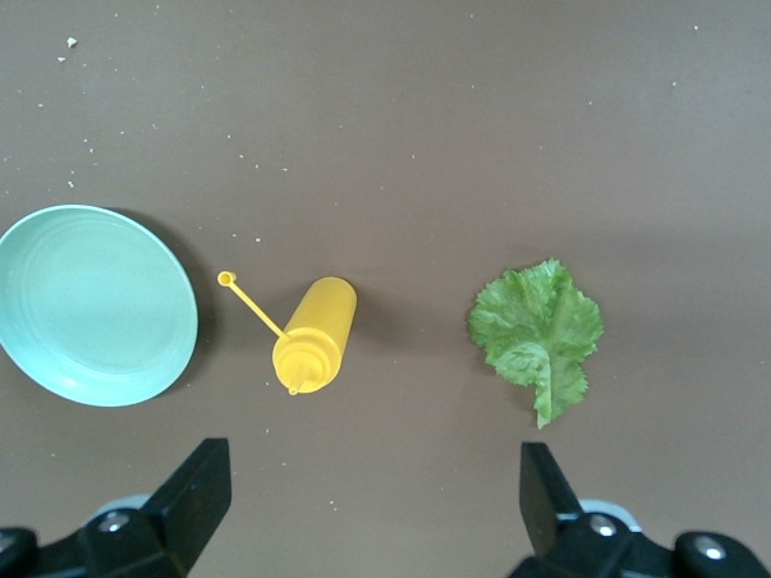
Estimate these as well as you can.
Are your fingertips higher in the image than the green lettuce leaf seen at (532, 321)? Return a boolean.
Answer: false
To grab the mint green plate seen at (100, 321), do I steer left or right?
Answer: left
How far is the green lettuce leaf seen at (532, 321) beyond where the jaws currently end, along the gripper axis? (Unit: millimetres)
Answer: 305 millimetres
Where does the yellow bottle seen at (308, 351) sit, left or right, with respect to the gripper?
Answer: left
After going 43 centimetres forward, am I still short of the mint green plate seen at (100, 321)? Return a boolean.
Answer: false
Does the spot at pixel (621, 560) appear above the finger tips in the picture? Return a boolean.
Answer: false
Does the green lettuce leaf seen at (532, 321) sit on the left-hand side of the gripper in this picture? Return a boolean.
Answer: false
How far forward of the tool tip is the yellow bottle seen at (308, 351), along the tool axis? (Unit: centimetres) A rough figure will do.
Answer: 17 centimetres
